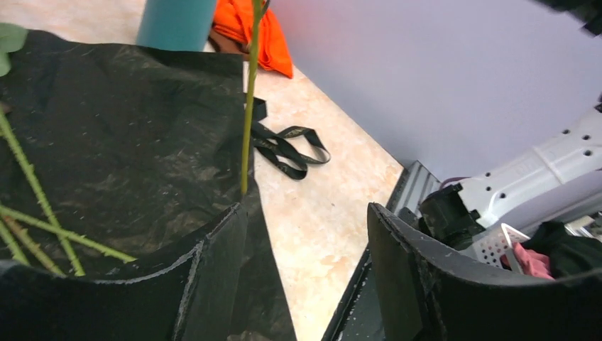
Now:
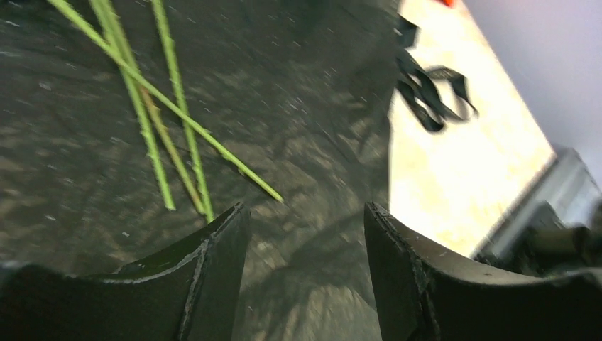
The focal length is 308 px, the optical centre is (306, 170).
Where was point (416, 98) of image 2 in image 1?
[277, 156]
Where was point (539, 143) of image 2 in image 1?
[389, 164]
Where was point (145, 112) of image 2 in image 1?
[13, 238]
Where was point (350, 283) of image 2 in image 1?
[250, 327]
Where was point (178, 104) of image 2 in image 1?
[49, 221]
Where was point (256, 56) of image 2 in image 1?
[122, 159]
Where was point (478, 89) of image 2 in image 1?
[328, 136]
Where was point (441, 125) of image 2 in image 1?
[305, 171]
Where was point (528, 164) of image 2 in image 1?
[384, 182]
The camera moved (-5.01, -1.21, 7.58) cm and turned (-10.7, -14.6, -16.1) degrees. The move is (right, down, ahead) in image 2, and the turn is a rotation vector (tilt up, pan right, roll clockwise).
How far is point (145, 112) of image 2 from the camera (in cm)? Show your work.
Match in image 1: (13, 238)
Lens distortion: small
Without the rotation = (13, 238) rotated by (10.7, 14.6, 16.1) degrees = (136, 114)
Parallax in x = 136 - 145 = -9 px, too small to triangulate
Estimated depth: about 24.8 cm
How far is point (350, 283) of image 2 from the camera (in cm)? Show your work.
Match in image 1: (250, 327)
Lens distortion: small
Without the rotation = (250, 327) rotated by (10.7, 14.6, 16.1) degrees = (300, 249)
Parallax in x = 300 - 350 = -50 px
Pixels from centre = 300 - 306 = -6 px
Depth = (focal length * move right - pixels from centre * move ahead) / parallax = (308 * (-5.01) - (-6) * 7.58) / (-50) = (-1543.08 - (-45.48)) / (-50) = -1497.6 / (-50) = 30.0 cm
